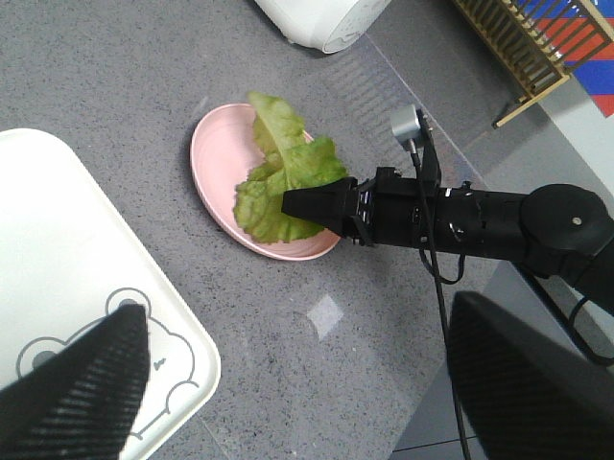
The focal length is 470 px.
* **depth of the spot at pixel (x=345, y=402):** 46.1 cm
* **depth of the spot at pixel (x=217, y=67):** 59.8 cm
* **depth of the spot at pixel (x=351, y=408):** 46.2 cm
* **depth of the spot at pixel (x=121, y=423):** 10.1 cm
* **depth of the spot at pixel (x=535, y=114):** 124.1 cm
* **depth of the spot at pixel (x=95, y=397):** 9.1 cm
